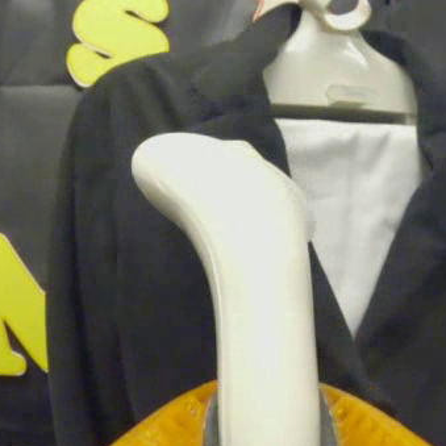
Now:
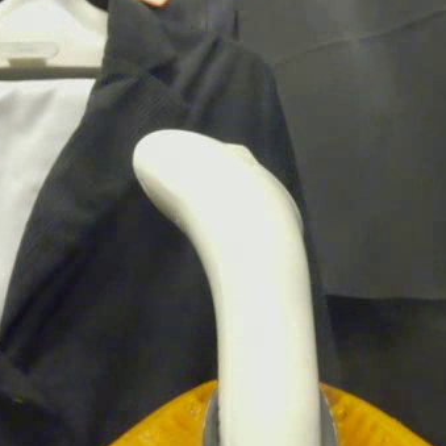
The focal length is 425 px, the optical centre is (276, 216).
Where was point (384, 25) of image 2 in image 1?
out of view
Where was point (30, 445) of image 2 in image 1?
out of view
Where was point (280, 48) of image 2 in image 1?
out of view
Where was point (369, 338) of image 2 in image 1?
out of view
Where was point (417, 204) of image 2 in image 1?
out of view
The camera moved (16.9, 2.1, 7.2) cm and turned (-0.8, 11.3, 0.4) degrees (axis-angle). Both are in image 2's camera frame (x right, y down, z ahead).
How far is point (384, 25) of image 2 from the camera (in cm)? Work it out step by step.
Match in image 1: out of view, so can't triangulate
Depth: about 48.1 cm
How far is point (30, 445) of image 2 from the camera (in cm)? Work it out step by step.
Match in image 1: out of view, so can't triangulate
Depth: about 18.9 cm
